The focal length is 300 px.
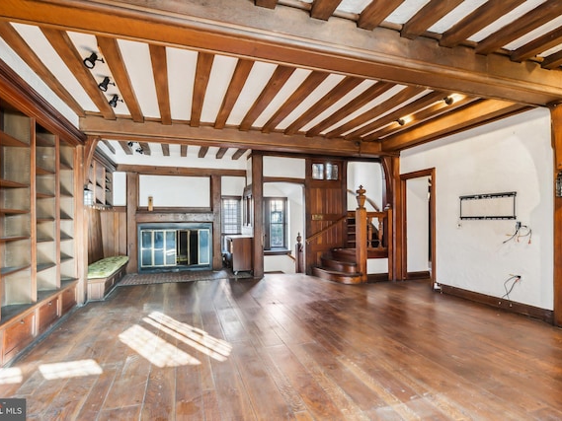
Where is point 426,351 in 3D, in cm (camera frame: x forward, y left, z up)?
(281, -136, -133)

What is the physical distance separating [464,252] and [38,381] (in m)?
5.46

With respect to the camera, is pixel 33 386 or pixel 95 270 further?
pixel 95 270

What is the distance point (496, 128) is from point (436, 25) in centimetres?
264

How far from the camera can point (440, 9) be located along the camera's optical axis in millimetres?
2094

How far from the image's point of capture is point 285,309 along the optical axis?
412 centimetres

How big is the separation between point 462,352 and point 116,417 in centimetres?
289

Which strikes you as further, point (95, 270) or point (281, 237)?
point (281, 237)

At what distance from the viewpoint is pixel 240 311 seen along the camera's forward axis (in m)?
4.03

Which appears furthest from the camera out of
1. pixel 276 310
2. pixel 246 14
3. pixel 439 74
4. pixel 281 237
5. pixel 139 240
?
pixel 281 237

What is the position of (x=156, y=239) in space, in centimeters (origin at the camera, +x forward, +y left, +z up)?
(698, 298, -68)

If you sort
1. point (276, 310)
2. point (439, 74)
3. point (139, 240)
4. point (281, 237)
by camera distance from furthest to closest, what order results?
point (281, 237)
point (139, 240)
point (276, 310)
point (439, 74)

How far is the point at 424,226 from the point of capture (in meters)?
6.31

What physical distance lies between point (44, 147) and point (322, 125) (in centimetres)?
386

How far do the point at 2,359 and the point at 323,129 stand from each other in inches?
190

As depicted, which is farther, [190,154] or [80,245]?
[190,154]

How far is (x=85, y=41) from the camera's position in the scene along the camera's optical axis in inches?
97.6

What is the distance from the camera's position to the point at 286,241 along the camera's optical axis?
9641mm

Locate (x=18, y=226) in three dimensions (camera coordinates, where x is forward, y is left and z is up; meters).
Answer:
(2.99, 2.73, -0.16)

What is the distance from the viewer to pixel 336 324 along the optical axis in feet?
11.5

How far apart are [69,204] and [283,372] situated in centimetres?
372

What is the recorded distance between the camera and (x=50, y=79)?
3036mm

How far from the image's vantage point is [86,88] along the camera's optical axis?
10.7 ft
